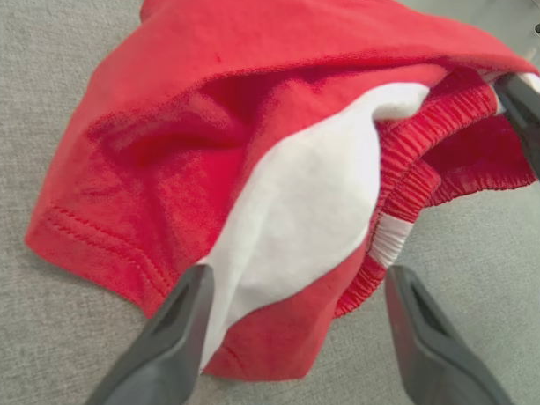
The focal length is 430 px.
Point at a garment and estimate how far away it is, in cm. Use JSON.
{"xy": [286, 118], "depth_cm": 11.4}
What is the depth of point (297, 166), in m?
0.111
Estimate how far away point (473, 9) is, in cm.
223.5
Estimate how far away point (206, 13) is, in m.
0.114
